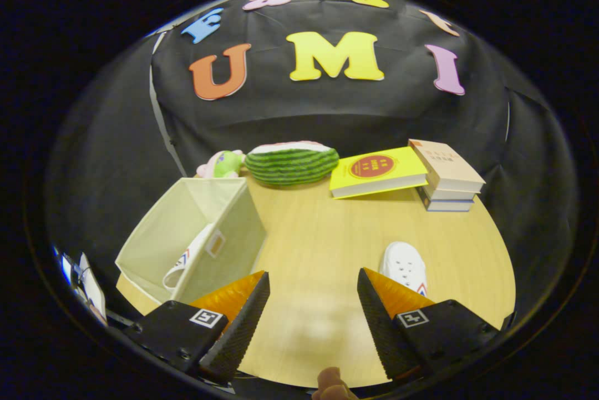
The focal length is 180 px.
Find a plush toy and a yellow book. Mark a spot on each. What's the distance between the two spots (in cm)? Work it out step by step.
Plush toy: pixel (293, 163), depth ≈ 47.8 cm
Yellow book: pixel (389, 170), depth ≈ 45.1 cm
Offset across the image ≈ 26.3 cm
Depth offset = 47.8 - 45.1 = 2.7 cm
Distance = √(offset across the image² + depth offset²) = √(26.3² + 2.7²) = 26.4 cm
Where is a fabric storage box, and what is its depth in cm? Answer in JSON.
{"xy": [201, 201], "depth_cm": 37.8}
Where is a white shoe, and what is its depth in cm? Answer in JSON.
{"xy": [404, 264], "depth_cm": 26.8}
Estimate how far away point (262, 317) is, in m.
0.245
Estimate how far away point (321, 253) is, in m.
0.362
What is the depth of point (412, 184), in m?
0.413
